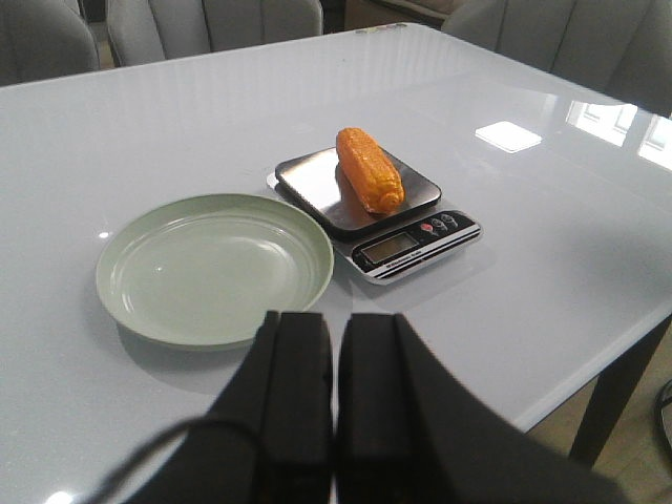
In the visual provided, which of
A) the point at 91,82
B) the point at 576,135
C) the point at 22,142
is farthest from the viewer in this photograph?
the point at 91,82

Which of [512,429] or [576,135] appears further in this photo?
[576,135]

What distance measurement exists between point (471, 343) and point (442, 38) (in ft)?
2.697

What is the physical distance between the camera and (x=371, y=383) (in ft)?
0.296

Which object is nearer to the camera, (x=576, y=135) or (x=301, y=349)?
(x=301, y=349)

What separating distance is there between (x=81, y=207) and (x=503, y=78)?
0.713 meters

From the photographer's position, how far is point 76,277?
0.457 metres

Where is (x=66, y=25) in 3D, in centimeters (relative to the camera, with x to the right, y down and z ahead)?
(-49.6, -37.3, 95.3)

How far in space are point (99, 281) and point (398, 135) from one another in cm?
44.1

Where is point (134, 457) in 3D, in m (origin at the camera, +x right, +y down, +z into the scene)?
(-0.129, 0.147, 0.333)

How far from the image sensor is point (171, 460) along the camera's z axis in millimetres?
68

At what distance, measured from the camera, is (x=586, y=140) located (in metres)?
0.732

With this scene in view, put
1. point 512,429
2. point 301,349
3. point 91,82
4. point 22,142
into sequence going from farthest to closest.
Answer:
1. point 91,82
2. point 22,142
3. point 301,349
4. point 512,429

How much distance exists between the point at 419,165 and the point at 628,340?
311 mm

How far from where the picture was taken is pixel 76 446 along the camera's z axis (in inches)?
13.25

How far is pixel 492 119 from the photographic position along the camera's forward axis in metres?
0.773

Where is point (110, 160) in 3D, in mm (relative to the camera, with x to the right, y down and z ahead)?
(-272, -83, 624)

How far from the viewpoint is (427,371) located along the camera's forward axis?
8.7 centimetres

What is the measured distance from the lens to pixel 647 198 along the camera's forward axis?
0.615 meters

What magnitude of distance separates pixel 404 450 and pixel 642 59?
117.6cm

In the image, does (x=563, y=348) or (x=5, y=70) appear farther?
(x=5, y=70)

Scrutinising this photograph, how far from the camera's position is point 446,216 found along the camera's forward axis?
52.0 centimetres

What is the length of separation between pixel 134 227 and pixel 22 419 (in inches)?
7.15
